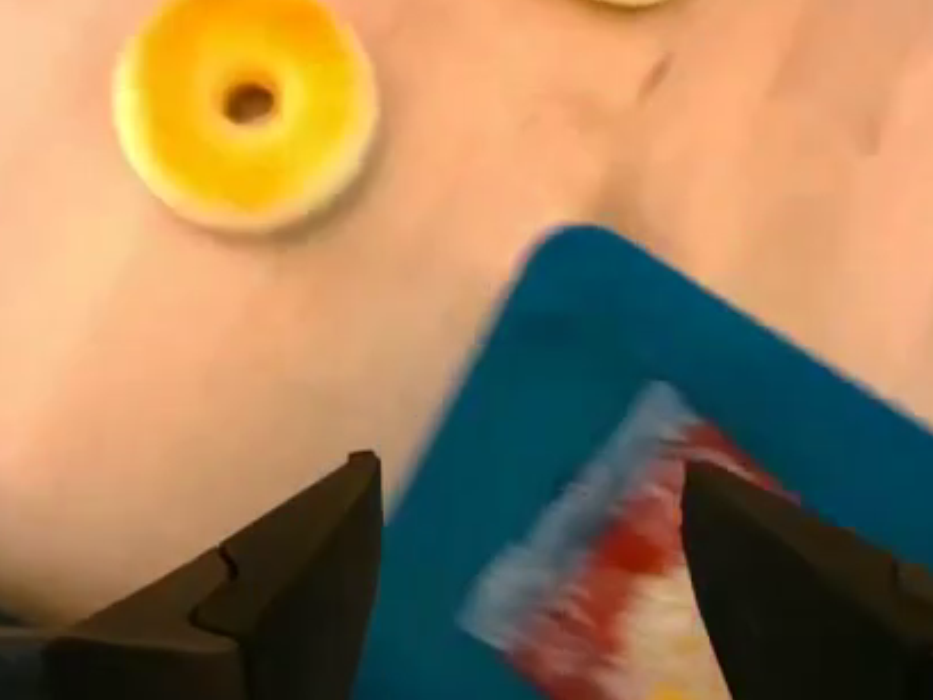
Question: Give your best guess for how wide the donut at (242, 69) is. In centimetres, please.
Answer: 8.0 cm.

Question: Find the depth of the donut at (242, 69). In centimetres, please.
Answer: 23.9 cm.

